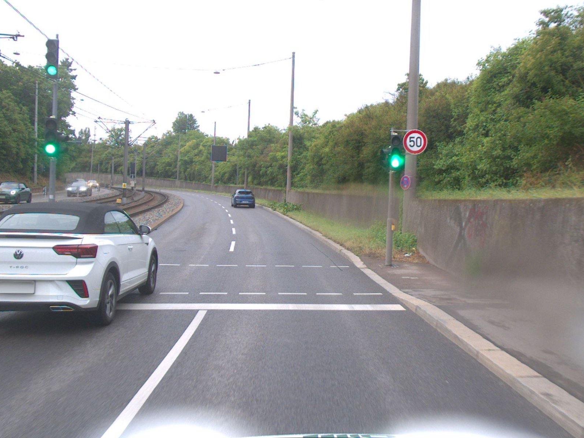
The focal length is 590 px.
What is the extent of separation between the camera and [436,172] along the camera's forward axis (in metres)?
20.0

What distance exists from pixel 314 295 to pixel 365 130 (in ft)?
50.8

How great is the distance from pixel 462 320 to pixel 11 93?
245 feet

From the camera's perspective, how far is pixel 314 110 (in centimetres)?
5026

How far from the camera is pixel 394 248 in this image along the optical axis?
649 inches

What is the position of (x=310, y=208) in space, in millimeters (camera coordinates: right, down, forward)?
(1124, -613, 36006)

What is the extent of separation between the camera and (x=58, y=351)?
6.35 m

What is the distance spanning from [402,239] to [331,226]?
774cm

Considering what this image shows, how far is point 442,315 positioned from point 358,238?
1139 centimetres

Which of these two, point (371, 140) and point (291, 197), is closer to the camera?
point (371, 140)

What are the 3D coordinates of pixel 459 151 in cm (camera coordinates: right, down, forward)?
(462, -178, 1604)

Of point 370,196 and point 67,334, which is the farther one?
point 370,196

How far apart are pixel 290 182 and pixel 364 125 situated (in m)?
21.3

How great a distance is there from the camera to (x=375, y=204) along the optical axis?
881 inches

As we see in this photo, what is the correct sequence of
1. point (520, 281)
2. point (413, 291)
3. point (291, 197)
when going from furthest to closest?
point (291, 197), point (413, 291), point (520, 281)

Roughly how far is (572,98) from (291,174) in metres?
35.0

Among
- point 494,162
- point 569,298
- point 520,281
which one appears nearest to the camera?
point 569,298

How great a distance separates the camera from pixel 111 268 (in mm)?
7657

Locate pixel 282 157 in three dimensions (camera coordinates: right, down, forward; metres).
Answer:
(-0.80, -4.88, 49.25)

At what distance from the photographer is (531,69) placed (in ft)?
42.4

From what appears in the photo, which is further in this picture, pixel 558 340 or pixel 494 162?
pixel 494 162

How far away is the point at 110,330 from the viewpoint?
7.35 meters

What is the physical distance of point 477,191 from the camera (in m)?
13.7
